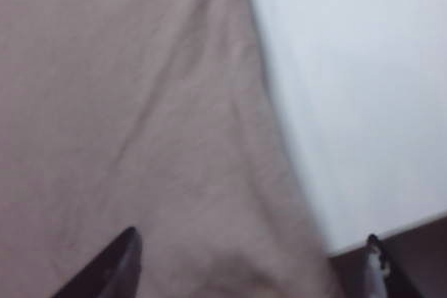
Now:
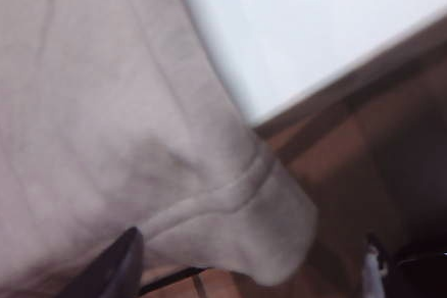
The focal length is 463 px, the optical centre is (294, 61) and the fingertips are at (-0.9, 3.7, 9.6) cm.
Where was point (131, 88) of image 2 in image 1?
[219, 208]
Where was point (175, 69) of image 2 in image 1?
[279, 204]
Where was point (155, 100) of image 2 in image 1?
[245, 223]
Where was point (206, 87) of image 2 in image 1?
[304, 222]
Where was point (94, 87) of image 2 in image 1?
[175, 201]
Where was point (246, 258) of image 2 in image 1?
out of view
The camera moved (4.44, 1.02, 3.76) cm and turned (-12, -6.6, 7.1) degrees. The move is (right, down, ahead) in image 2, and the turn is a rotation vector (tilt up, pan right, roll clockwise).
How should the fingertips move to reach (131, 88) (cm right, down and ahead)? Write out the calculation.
In image 1: (219, 208)
Lens distortion: small
Corrected for the turn = (219, 208) rotated by (12, 6.6, -7.1) degrees = (287, 110)
Shift in x = 287 - 131 = 156 px
Pixels from centre = 287 - 294 = -7 px
Depth = (focal length × move right - pixels from centre × move ahead) / shift = (463 × 4.44 - (-7) × 3.76) / 156 = (2055.72 - (-26.32)) / 156 = 2082.04 / 156 = 13.3 cm
Right of the camera = (x - centre x) × depth / focal length = (131 - 294) × 13.3 / 463 = -4.7 cm
Down from the camera = (y - centre y) × depth / focal length = (88 - 61) × 13.3 / 463 = 0.8 cm
Offset = (right, down, depth) - fingertips = (-4.7, 0.8, 13.3) - (-0.9, 3.7, 9.6) = (-3.8, -2.9, 3.7) cm
Is that point where the fingertips would close? no
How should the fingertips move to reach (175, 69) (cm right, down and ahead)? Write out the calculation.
In image 1: (279, 204)
Lens distortion: small
Corrected for the turn = (279, 204) rotated by (12, 6.6, -7.1) degrees = (343, 101)
Shift in x = 343 - 175 = 168 px
Pixels from centre = 343 - 294 = 49 px
Depth = (focal length × move right - pixels from centre × move ahead) / shift = (463 × 4.44 - 49 × 3.76) / 168 = (2055.72 - 184.24) / 168 = 1871.48 / 168 = 11.1 cm
Right of the camera = (x - centre x) × depth / focal length = (175 - 294) × 11.1 / 463 = -2.9 cm
Down from the camera = (y - centre y) × depth / focal length = (69 - 61) × 11.1 / 463 = 0.2 cm
Offset = (right, down, depth) - fingertips = (-2.9, 0.2, 11.1) - (-0.9, 3.7, 9.6) = (-2.0, -3.5, 1.5) cm
Is that point where the fingertips would close? no
